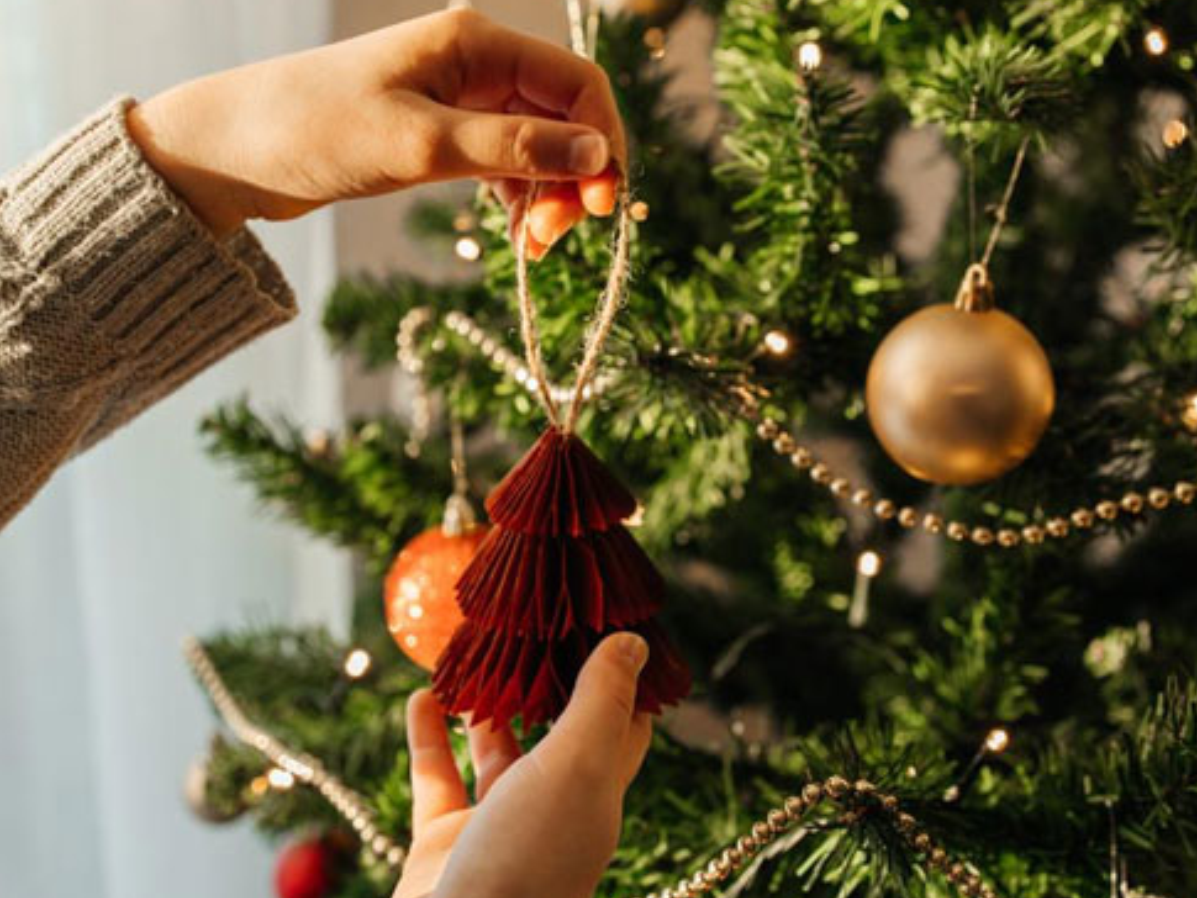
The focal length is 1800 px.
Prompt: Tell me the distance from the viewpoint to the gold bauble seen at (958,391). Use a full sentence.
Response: Looking through the camera, the gold bauble seen at (958,391) is about 578 millimeters away.

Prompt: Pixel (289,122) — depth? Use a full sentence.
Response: In this image, the depth of pixel (289,122) is roughly 556 millimeters.

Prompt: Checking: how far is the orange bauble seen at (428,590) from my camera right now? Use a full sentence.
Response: The orange bauble seen at (428,590) sits 619 millimeters from the camera.

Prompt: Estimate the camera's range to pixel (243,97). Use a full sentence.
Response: Along the camera's viewing axis, pixel (243,97) is 566 millimeters out.

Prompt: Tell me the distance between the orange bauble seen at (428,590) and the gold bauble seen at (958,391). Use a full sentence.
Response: The actual distance between the orange bauble seen at (428,590) and the gold bauble seen at (958,391) is close to 192 millimeters.

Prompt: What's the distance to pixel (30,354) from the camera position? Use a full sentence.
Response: The estimated depth of pixel (30,354) from the camera is 577 millimeters.

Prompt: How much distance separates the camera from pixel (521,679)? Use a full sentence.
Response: The estimated depth of pixel (521,679) from the camera is 528 millimeters.

